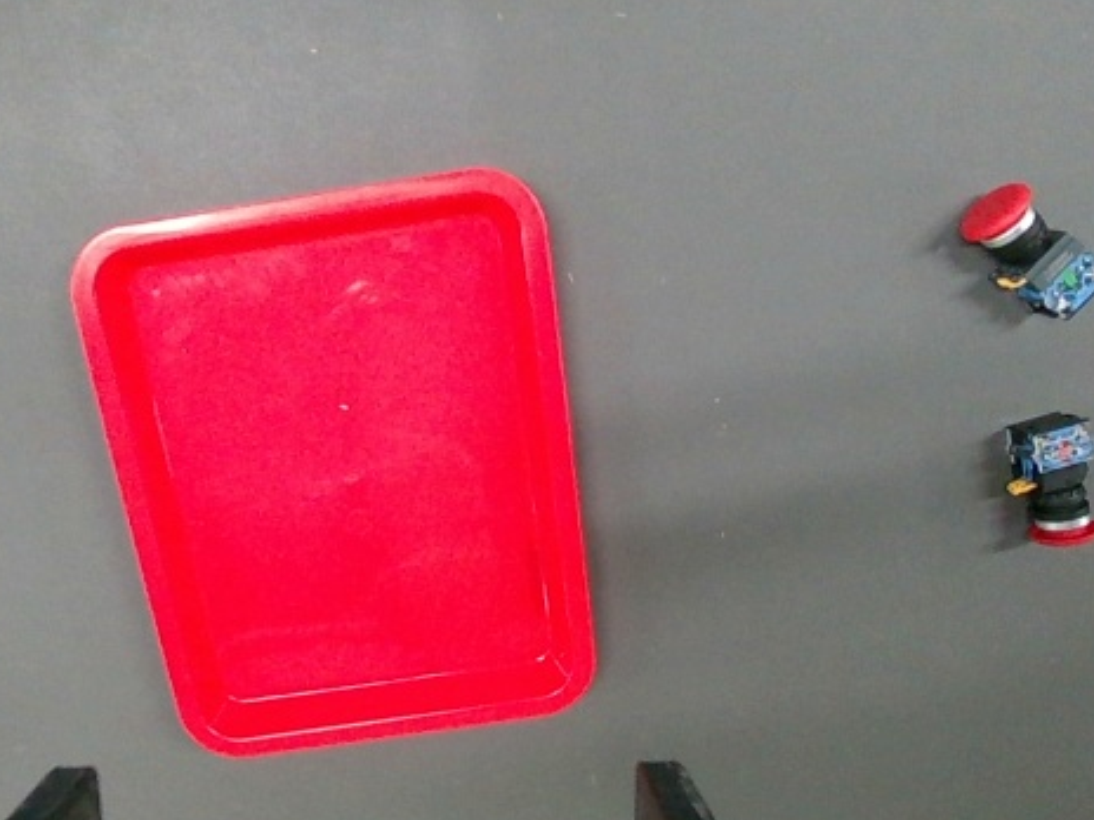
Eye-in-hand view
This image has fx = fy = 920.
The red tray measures 10.5 inches across.
